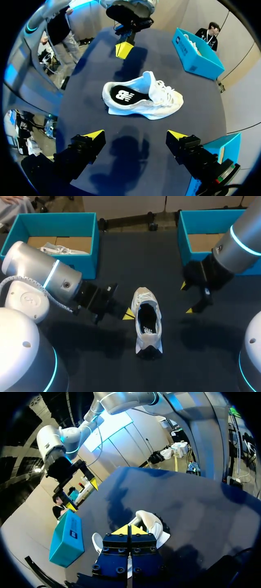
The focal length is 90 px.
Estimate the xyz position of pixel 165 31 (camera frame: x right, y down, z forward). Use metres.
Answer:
(0.302, -0.696, 0.631)

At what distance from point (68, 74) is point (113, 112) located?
5.583 feet

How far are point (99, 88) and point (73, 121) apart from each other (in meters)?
0.183

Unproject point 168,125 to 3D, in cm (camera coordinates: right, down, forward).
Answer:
(12.4, 9.5, 30.6)

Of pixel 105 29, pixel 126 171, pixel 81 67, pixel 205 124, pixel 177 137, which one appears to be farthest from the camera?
pixel 105 29

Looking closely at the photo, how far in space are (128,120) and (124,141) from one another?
7.8 cm

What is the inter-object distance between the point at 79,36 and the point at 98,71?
2.378m

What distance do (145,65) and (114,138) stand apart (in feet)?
1.181

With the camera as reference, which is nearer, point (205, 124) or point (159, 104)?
point (159, 104)

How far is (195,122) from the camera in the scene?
1.032ft

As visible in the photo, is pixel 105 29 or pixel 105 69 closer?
pixel 105 69

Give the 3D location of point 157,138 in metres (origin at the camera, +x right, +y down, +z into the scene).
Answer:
(0.079, 0.140, 0.286)

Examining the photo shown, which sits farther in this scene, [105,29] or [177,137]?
[105,29]

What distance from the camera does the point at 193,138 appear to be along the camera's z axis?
6.5cm

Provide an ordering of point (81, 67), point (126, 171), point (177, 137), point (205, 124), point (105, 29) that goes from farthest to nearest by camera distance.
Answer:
point (105, 29) → point (81, 67) → point (205, 124) → point (126, 171) → point (177, 137)

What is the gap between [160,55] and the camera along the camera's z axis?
454mm

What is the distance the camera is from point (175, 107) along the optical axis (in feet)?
0.906

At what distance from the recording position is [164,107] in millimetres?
267

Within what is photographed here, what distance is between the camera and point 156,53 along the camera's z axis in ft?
1.500

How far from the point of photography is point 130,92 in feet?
0.916

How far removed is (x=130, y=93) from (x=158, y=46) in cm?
43.4

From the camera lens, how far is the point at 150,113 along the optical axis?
0.897 ft

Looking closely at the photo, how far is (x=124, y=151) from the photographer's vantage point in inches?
10.34
